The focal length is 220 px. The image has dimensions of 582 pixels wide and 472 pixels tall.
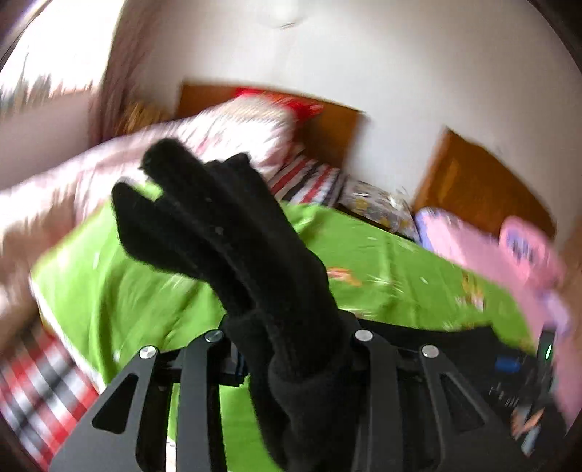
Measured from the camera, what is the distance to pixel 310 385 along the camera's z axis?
2.41 inches

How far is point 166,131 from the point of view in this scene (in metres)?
1.092

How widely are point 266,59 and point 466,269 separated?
170.7 centimetres

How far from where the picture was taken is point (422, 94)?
1.101 m

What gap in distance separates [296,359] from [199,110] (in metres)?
1.949

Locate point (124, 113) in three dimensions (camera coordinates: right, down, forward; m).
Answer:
(-1.315, -1.000, 1.211)

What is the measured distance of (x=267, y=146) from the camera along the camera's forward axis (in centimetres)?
103.1

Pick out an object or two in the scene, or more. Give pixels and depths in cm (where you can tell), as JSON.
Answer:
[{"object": "green sheet", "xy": [400, 283], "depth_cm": 38.3}, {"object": "pants", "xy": [232, 232], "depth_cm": 5.7}, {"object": "plaid sheet", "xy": [28, 391]}]

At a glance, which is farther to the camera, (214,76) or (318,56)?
(214,76)

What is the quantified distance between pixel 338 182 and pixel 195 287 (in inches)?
48.53

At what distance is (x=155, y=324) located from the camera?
214 millimetres

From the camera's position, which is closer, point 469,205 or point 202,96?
point 469,205

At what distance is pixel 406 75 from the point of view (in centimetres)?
106.0

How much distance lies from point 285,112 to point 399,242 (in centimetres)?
100.0

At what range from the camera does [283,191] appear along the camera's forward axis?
40.75 inches

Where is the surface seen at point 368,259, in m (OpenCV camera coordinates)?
(0.154, 0.039, 0.426)

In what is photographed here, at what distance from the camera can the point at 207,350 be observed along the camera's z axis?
69 millimetres

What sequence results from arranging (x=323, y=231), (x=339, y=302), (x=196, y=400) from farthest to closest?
(x=323, y=231) → (x=339, y=302) → (x=196, y=400)
